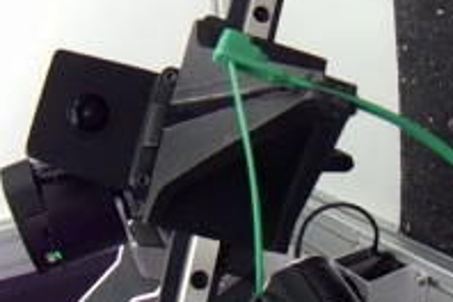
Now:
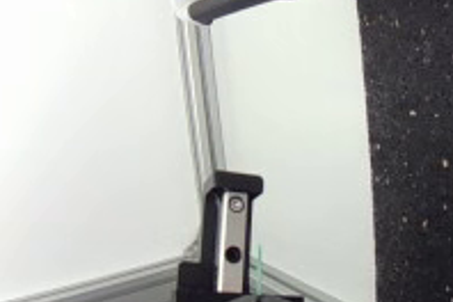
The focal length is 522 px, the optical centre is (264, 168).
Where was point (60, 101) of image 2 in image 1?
[88, 14]
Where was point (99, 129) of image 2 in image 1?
[126, 41]
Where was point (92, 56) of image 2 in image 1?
out of view
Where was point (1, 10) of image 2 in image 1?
out of view
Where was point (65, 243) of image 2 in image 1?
hidden
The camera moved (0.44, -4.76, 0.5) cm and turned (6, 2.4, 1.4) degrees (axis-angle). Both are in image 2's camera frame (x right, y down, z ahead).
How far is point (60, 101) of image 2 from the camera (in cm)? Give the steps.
Same point in image 1: (88, 14)
Lens distortion: too large to triangulate
Depth ≈ 71.1 cm
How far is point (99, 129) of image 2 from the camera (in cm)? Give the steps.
Same point in image 1: (126, 41)
Lens distortion: too large to triangulate
Depth ≈ 74.7 cm
